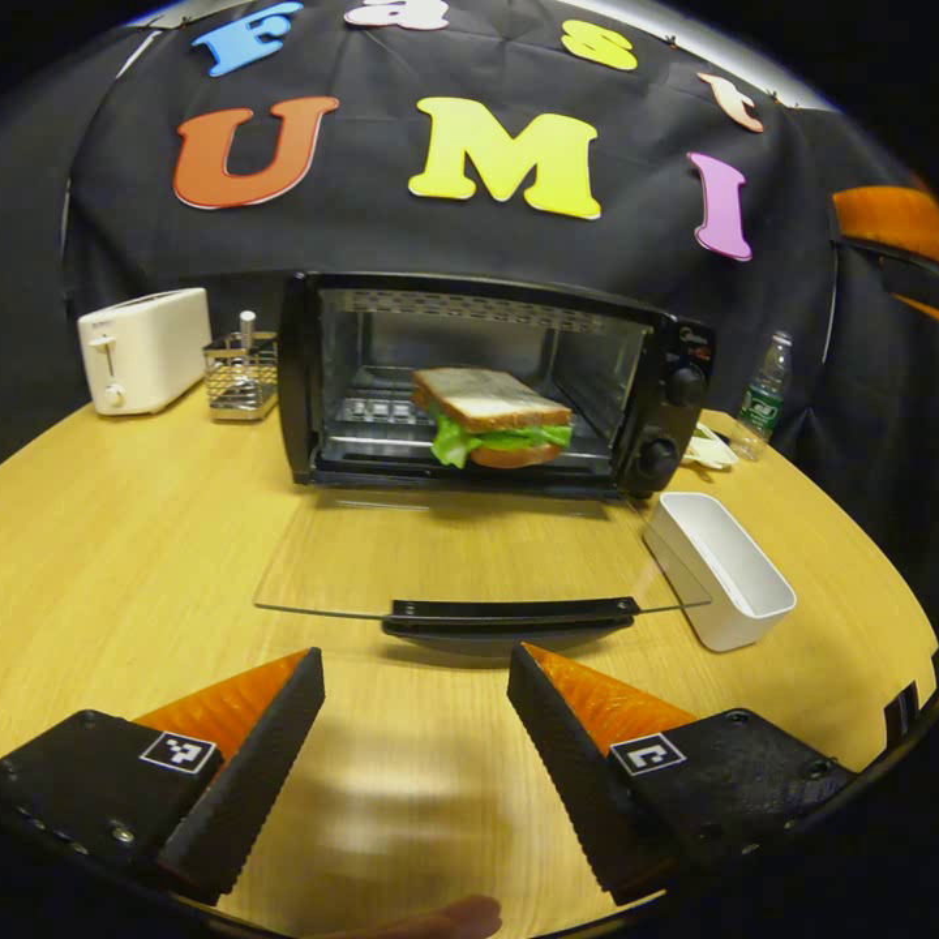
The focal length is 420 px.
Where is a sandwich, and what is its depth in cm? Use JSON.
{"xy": [501, 425], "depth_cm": 28.1}
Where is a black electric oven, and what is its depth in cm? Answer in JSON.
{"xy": [600, 350], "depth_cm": 33.1}
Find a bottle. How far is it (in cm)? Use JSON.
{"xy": [762, 399], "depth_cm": 40.4}
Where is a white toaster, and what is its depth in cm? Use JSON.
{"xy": [148, 334], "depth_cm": 39.6}
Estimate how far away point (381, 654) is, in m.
0.21
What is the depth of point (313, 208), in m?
0.54
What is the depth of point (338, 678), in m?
0.19
